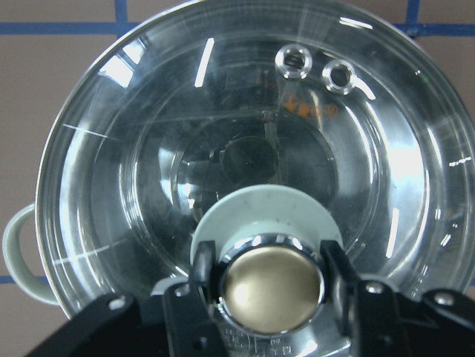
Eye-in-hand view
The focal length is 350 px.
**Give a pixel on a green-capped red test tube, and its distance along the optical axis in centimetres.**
I can't spot any green-capped red test tube.

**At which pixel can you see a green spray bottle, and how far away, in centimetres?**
I don't see a green spray bottle.

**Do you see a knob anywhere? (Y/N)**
Y

